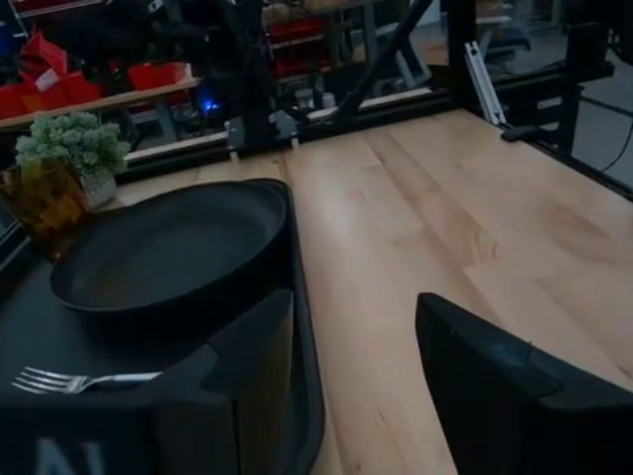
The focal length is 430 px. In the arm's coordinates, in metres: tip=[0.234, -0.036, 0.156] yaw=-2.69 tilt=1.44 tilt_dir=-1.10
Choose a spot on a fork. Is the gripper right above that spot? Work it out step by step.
Fork: pixel (37, 381)
Spot straight below the gripper: below the picture
Error right in the picture ~ -0.291 m
Error up in the picture ~ 0.180 m
Picture right, in the arm's axes = (cos(yaw), sin(yaw)) = (cos(-2.69), sin(-2.69)) = (-0.900, -0.436)
Picture up, in the arm's axes = (-sin(yaw), cos(yaw)) = (0.436, -0.900)
Move = error right * picture right + error up * picture up = -0.291 * (-0.900, -0.436) + 0.180 * (0.436, -0.900) = (0.340, -0.035) m
Goal = tip + move = (0.234, -0.036) + (0.340, -0.035) = (0.574, -0.071) m
Distance to move = sqrt(0.340**2 + (-0.035)**2) = 0.342 m
Lined up (within 0.02 m)? 0.342 >= 0.02, so no
